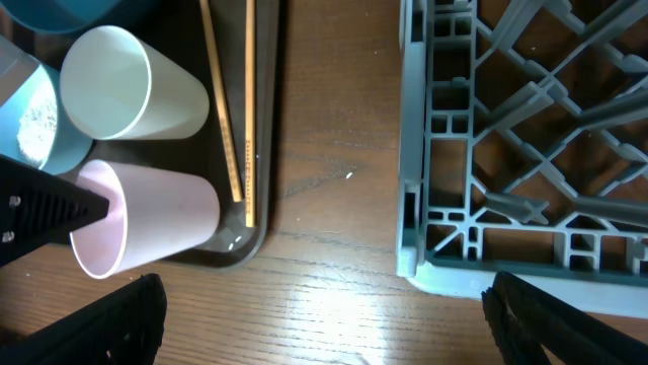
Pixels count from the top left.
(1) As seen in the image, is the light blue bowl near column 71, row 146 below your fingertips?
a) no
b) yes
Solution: a
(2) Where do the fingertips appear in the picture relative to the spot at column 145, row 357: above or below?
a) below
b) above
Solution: b
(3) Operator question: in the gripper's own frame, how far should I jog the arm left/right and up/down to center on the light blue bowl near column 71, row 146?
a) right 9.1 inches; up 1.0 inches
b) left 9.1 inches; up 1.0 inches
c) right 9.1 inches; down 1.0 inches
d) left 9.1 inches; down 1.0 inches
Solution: d
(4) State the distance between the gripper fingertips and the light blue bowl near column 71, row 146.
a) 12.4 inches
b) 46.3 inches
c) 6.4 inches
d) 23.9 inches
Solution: a
